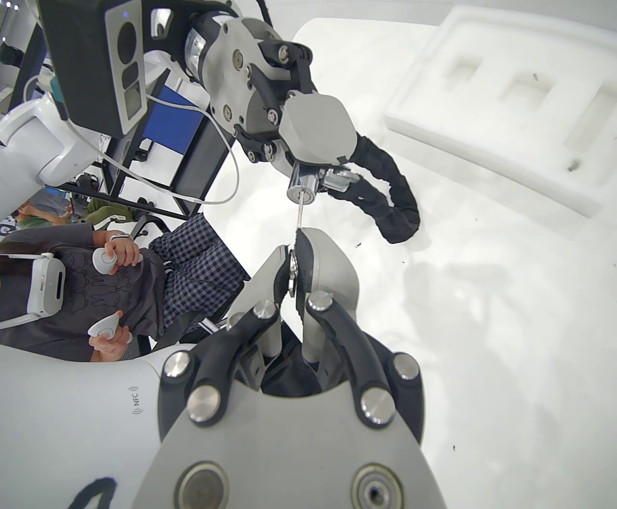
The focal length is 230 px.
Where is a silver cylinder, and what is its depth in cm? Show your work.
Pixel: (305, 177)
Opposite edges: (289, 181), (318, 188)
Apparent span = sqrt((318 - 289)^2 + (188 - 181)^2) = 30 px
Real span: about 1.8 cm
Distance from the camera = focal length * real span / apparent span = 230 * 1.8 / 30 = 13.8 cm
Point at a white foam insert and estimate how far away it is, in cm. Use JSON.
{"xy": [517, 94], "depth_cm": 26.3}
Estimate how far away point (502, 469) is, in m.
0.237
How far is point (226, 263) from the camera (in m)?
0.715
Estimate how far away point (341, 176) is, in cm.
14.7
